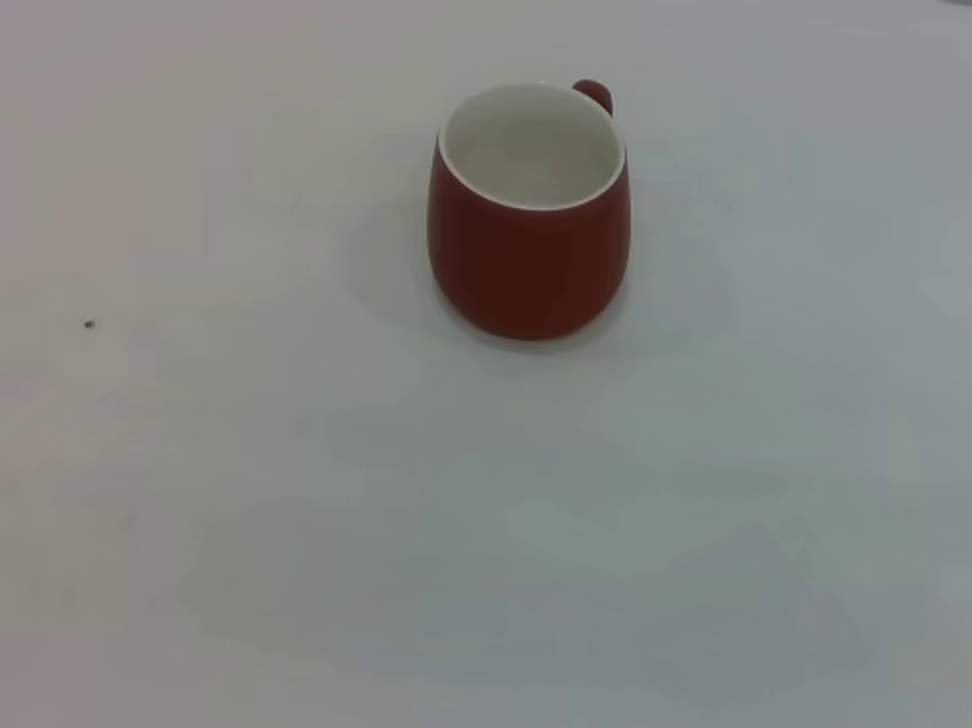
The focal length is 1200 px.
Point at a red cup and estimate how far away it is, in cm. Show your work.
Location: (530, 177)
Edge pixels: (529, 86), (529, 340)
Size in the image = 340 - 86 = 254 px
Physical size ≈ 10.7 cm
Distance from the camera = focal length · physical size / size in the image = 1200 · 10.7 / 254 = 50.6 cm
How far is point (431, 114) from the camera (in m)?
0.602
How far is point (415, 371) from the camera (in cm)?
52.4
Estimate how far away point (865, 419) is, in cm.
53.5
